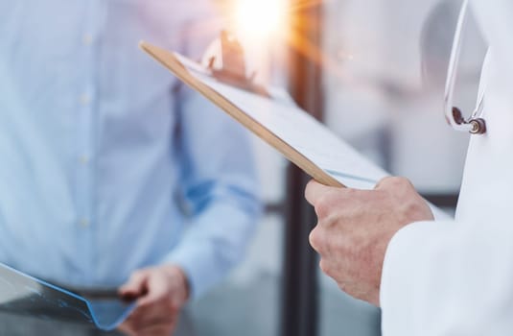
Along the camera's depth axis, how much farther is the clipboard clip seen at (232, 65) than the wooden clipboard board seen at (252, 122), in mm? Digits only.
161
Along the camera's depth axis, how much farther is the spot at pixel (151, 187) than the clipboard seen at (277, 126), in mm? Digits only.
576
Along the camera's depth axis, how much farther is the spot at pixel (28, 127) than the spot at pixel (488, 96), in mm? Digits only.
579
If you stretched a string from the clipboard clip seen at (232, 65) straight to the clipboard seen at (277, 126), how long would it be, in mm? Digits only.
150
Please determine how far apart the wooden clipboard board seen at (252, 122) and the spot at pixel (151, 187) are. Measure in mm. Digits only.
629
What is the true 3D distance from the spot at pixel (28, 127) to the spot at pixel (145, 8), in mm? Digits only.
248
